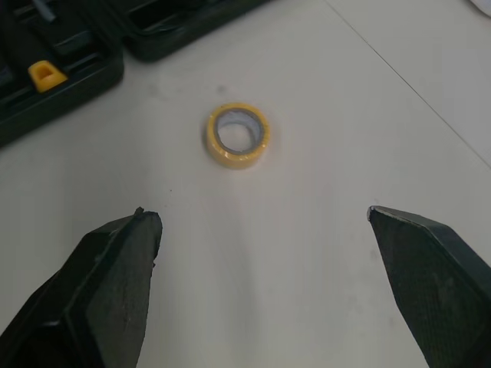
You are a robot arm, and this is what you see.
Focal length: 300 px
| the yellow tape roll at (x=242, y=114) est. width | 4 cm |
